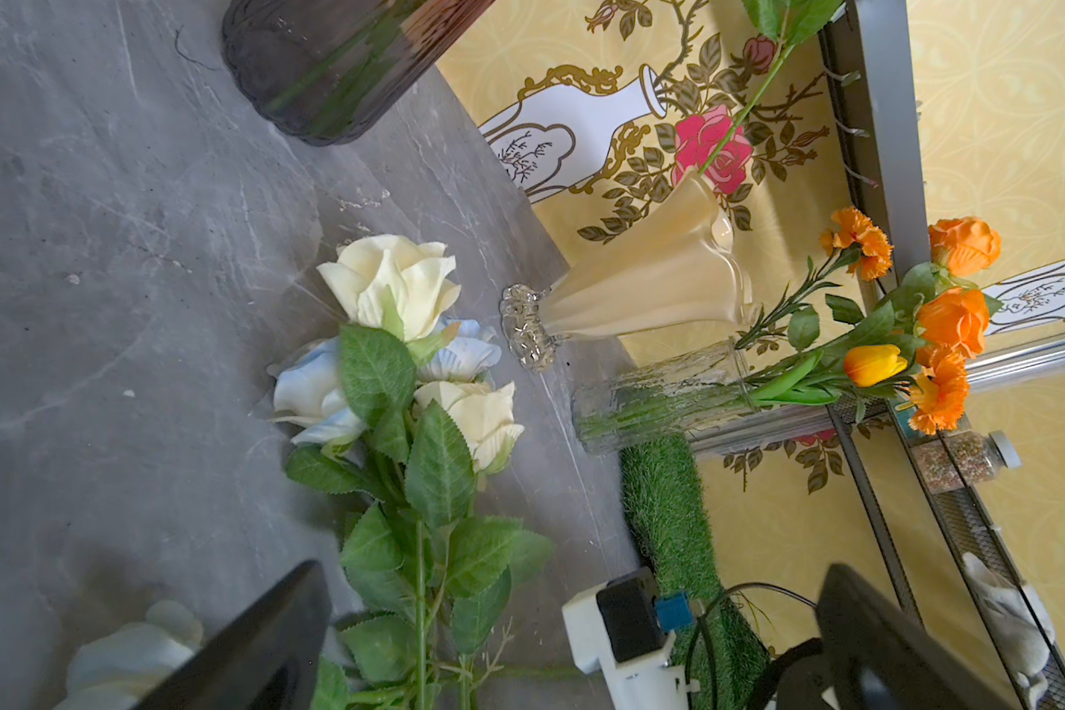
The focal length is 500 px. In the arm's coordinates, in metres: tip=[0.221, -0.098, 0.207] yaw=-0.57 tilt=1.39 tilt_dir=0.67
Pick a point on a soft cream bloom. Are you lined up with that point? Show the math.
Soft cream bloom: at (479, 406)
Going straight down, the gripper lands at: (75, 675)
Gap right in the picture ≈ 0.110 m
Gap up in the picture ≈ 0.134 m
Picture right, in the arm's axes = (cos(yaw), sin(yaw)) = (cos(-0.57), sin(-0.57)) = (0.842, -0.540)
Picture up, in the arm's axes = (-sin(yaw), cos(yaw)) = (0.540, 0.842)
Move = gap right * picture right + gap up * picture up = 0.110 * (0.842, -0.540) + 0.134 * (0.540, 0.842) = (0.165, 0.053) m
Target = tip + move = (0.221, -0.098) + (0.165, 0.053) = (0.386, -0.045) m
Length of the move = sqrt(0.165^2 + 0.053^2) = 0.173 m
Lined up (within 0.02 m)? 0.173 >= 0.02, so no
